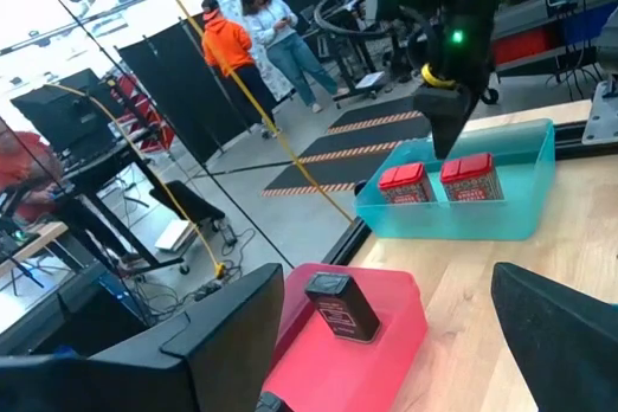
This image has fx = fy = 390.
<question>Starting from the centre of the picture, which direction leads away from the lid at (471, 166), right or left?
A) left
B) right</question>
<answer>A)</answer>
<question>To move the lid away from the middle of the image, do I slide it left or right?
A) right
B) left</question>
<answer>A)</answer>
